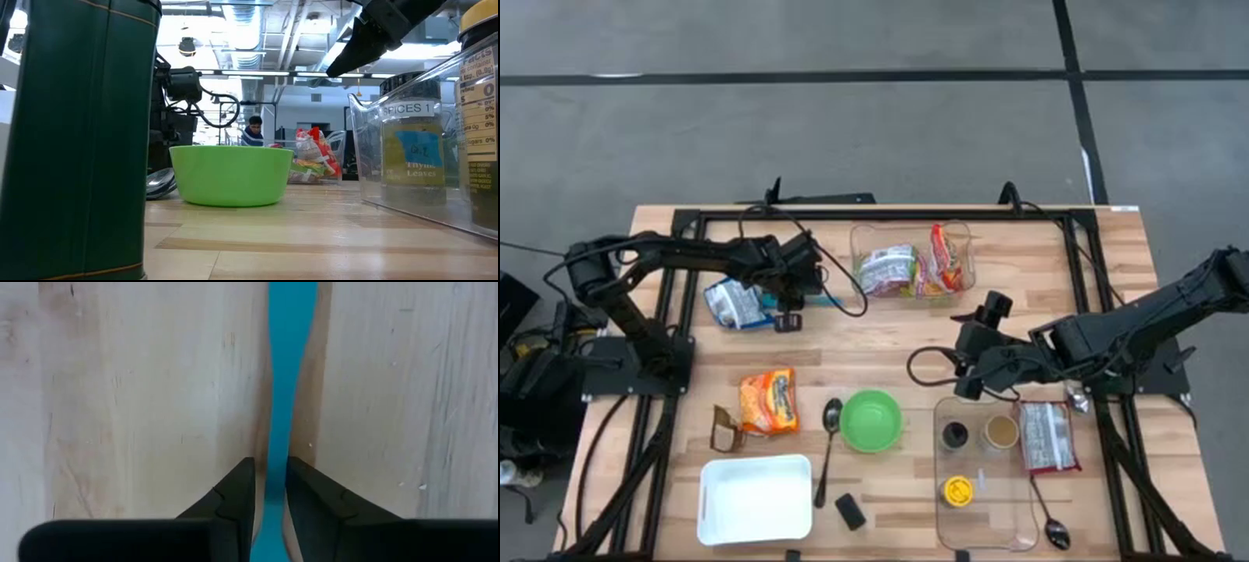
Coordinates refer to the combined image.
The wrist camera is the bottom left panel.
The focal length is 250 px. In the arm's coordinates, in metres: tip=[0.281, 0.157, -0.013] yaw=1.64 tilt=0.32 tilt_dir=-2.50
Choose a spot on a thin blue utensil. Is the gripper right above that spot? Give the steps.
Thin blue utensil: at (281, 375)
Going straight down, the gripper lands at: (273, 468)
Offset right in the picture ≈ 0.004 m
Offset up in the picture ≈ 0.039 m
Picture right, in the arm's axes = (cos(yaw), sin(yaw)) = (cos(1.64), sin(1.64)) = (-0.069, 0.998)
Picture up, in the arm's axes = (-sin(yaw), cos(yaw)) = (-0.998, -0.069)
Move = offset right × picture right + offset up × picture up = 0.004 × (-0.069, 0.998) + 0.039 × (-0.998, -0.069) = (-0.039, 0.001) m
New position = tip + move = (0.281, 0.157) + (-0.039, 0.001) = (0.242, 0.158) m
Distance to move = √((-0.039)² + 0.001²) = 0.039 m
Lined up (within 0.02 m)? 0.039 ≥ 0.02, so no
